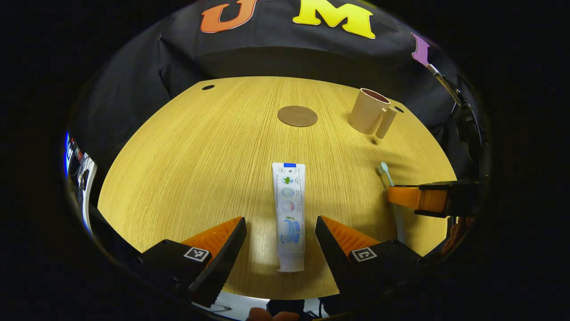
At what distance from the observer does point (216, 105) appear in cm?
31.3

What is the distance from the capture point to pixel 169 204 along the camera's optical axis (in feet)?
0.498

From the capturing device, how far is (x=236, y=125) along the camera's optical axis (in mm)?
261

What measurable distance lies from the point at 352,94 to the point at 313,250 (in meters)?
0.539

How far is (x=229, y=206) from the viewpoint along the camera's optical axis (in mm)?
165

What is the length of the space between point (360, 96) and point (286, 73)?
1.274 feet

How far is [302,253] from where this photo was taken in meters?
0.125

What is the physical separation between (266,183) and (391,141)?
306 mm

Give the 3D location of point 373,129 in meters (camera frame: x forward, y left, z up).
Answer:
(0.260, -0.197, 0.089)

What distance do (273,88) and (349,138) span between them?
30.2 centimetres

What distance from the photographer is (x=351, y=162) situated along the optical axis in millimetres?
219

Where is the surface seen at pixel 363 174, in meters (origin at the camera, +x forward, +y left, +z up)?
(0.206, -0.130, -0.016)

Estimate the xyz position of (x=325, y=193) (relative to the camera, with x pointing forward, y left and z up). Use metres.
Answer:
(0.184, -0.057, -0.043)

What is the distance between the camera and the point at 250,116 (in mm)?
282

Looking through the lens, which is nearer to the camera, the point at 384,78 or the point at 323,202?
the point at 323,202

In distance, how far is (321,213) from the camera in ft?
0.544

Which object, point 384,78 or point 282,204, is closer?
point 282,204

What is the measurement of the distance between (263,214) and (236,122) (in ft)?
0.689

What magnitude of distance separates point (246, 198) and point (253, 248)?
7.4 cm

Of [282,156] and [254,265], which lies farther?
[282,156]

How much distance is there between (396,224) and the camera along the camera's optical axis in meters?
0.148

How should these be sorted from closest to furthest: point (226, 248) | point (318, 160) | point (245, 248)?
point (226, 248)
point (245, 248)
point (318, 160)

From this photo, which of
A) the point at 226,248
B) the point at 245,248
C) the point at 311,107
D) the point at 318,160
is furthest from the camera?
the point at 311,107
